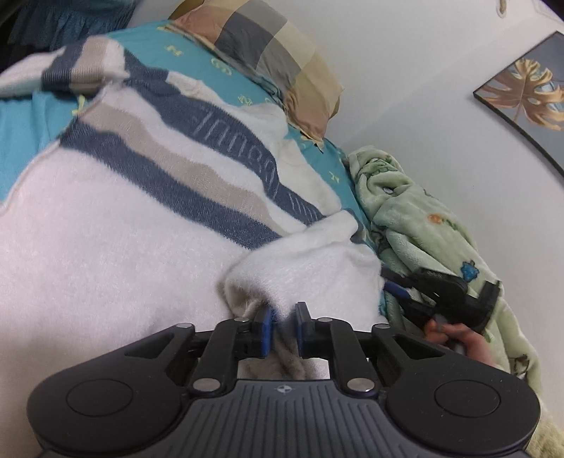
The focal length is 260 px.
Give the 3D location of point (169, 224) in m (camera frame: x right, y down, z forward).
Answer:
(-0.076, -0.014, 0.163)

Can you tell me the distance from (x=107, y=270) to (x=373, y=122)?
1382mm

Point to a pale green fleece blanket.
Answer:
(405, 197)

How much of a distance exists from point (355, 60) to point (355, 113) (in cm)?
29.0

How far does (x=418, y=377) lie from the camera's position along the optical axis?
5.9cm

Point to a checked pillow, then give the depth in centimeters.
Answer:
(268, 53), 70.3 centimeters

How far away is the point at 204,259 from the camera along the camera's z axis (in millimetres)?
166

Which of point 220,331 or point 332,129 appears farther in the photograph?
point 332,129

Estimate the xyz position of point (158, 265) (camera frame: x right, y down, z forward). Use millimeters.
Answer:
(-74, 12, 142)

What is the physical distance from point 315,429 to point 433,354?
2.06 inches

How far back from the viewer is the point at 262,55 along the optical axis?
0.694 m

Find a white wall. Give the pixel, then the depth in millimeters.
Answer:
(405, 70), 993 millimeters

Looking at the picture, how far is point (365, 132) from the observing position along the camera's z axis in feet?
4.025

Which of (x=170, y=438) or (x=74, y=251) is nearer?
(x=170, y=438)

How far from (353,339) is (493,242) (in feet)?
3.073

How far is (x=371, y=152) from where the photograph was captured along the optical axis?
35.91 inches

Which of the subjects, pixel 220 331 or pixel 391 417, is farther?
pixel 220 331

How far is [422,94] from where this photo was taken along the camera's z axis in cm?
102.9

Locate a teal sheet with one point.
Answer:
(32,120)

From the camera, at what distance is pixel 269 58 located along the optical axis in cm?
71.4

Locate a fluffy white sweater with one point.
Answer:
(116, 247)

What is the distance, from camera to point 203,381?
62 mm
